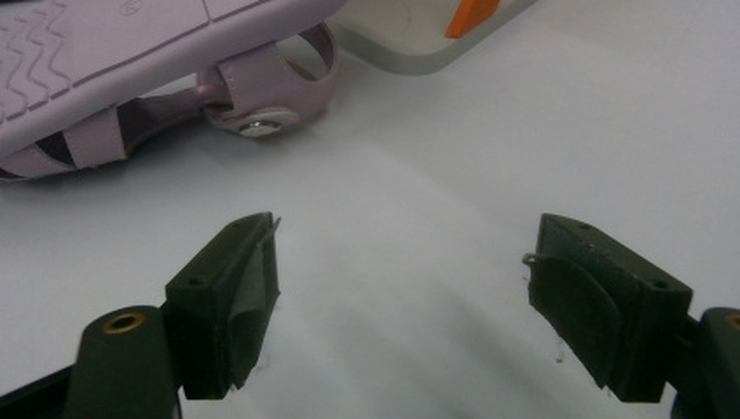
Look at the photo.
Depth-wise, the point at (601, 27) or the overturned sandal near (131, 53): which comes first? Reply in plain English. Closer: the overturned sandal near (131, 53)
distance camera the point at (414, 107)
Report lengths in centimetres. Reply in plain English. Around 19.1 cm.
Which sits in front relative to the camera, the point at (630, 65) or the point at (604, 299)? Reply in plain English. The point at (604, 299) is closest.
